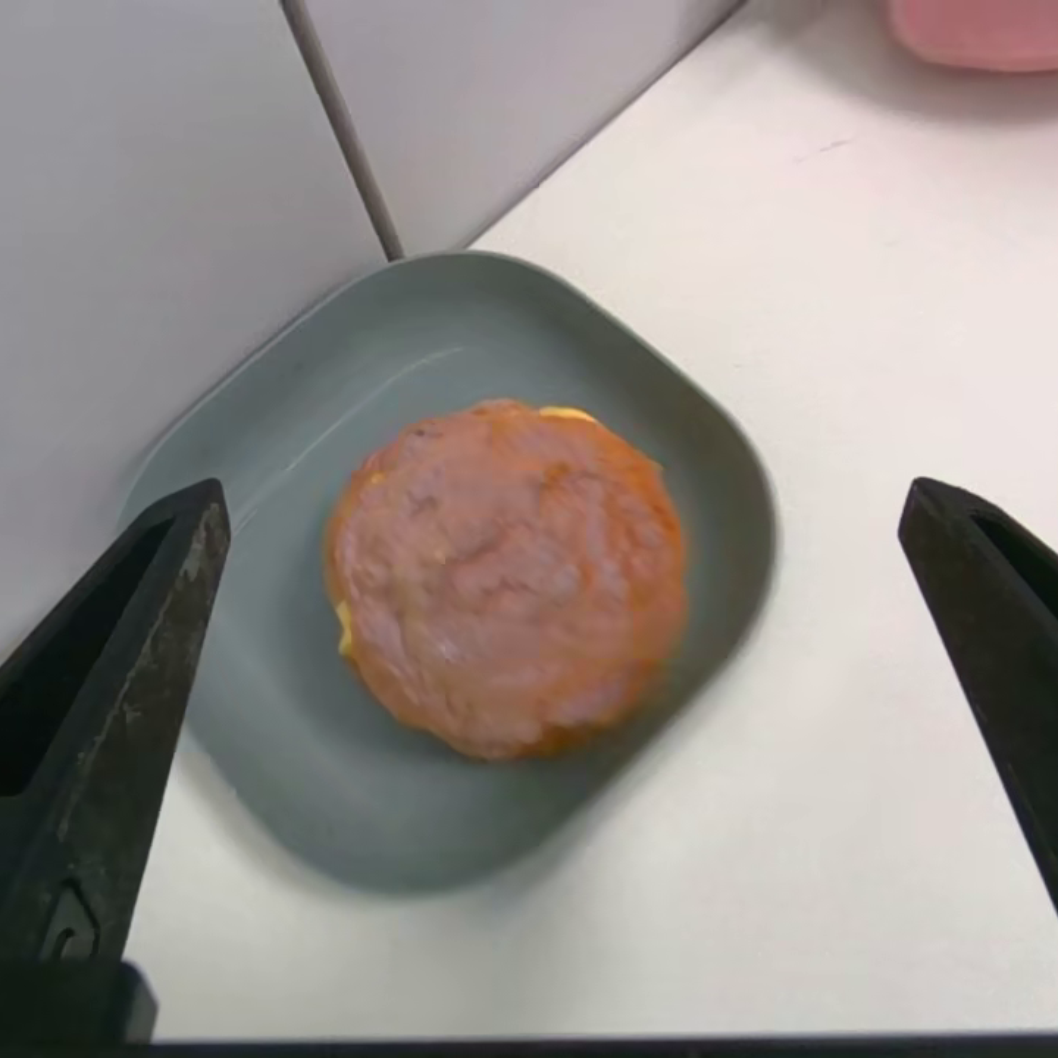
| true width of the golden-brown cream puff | 7 centimeters |
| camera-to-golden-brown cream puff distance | 18 centimeters |
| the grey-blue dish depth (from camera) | 22 centimeters |
